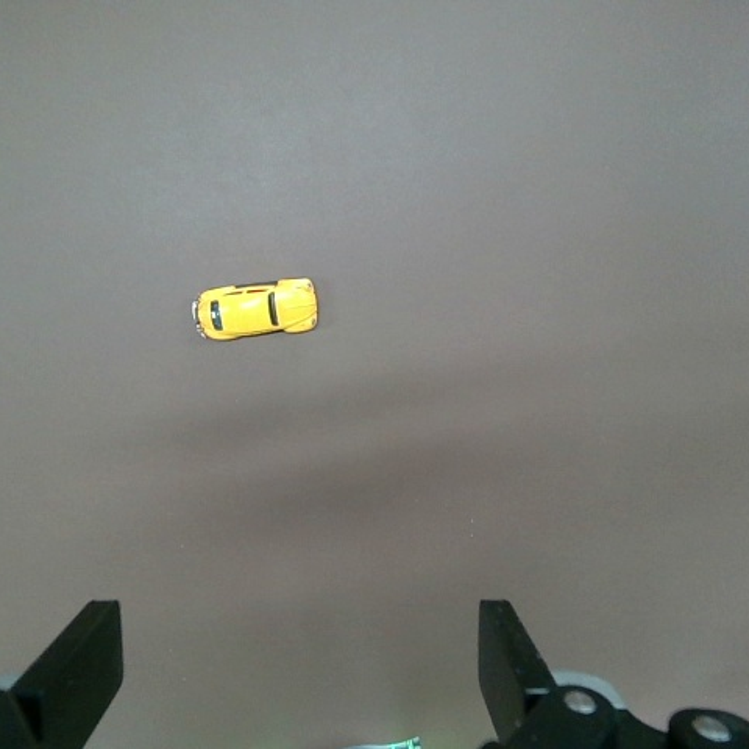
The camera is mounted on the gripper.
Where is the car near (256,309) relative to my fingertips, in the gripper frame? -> Left: 2.5 in / up: 3.6 in / forward: 14.7 in
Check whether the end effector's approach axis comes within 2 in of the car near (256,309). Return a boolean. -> False
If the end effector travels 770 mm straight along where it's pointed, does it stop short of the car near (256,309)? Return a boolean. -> False
